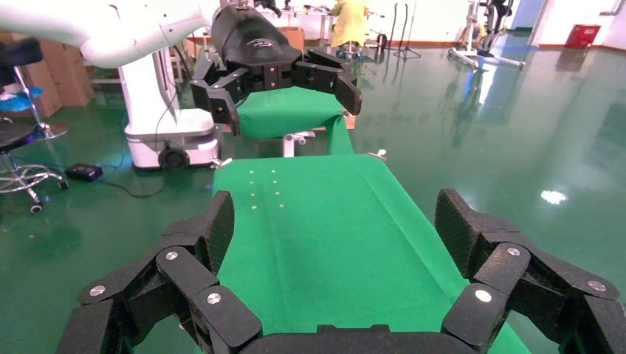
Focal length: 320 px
the depth at the surface at <415, 189>? 217 cm.
How far is the surface at <401, 31> from me, looking through this camera? 503 cm.
Tell me the distance from the viewpoint to the surface at <150, 153>. 213 cm.
Guess how far the surface at <19, 285> is from the lens. 147 cm.
Pick the nearer of the surface at <325, 211> and the surface at <497, 207>. The surface at <325, 211>.
How far is the surface at <26, 51> from me, looking through this camera? 231 cm.
